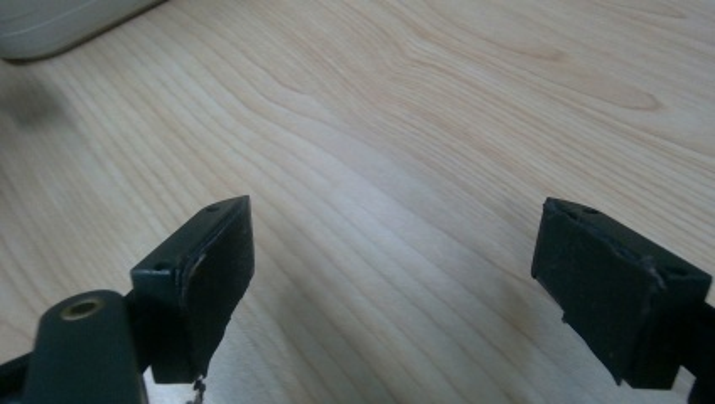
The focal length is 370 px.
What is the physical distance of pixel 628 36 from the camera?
0.544ft

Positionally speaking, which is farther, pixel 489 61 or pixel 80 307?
pixel 489 61

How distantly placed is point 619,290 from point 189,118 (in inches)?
6.15

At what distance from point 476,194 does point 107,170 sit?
140 millimetres

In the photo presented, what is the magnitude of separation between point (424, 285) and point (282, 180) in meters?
0.063

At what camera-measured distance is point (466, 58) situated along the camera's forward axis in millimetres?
164

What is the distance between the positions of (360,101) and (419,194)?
0.051m

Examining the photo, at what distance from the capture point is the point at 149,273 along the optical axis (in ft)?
0.198

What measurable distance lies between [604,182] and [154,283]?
13.8 centimetres

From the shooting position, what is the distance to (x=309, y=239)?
12.2 centimetres

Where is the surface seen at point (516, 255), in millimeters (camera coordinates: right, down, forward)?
(50, 17, 115)

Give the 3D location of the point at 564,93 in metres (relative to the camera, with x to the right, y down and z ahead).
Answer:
(0.085, -0.044, 0.149)

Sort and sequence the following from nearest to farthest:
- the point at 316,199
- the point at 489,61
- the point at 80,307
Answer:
1. the point at 80,307
2. the point at 316,199
3. the point at 489,61

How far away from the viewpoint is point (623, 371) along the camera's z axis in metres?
0.068

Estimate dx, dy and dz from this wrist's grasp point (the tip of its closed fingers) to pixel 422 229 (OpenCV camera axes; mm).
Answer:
(13, 3, 9)

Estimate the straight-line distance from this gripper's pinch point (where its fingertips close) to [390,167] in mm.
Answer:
30

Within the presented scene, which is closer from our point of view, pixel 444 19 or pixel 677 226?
pixel 677 226

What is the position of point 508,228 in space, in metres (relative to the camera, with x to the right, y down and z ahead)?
(0.050, 0.009, 0.120)

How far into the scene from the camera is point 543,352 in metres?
0.100

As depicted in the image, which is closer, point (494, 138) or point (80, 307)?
point (80, 307)

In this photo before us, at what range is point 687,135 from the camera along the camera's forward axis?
0.135 meters

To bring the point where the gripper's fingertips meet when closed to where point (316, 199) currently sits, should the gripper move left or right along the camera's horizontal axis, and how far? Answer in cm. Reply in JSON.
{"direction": "left", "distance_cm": 2.3}

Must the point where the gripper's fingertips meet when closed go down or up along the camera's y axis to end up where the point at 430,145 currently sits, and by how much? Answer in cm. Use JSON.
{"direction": "up", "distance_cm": 2.8}

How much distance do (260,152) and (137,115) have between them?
0.202 feet

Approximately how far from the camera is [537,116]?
0.144 meters

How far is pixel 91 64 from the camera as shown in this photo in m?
0.177

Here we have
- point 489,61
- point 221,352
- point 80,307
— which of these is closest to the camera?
point 80,307
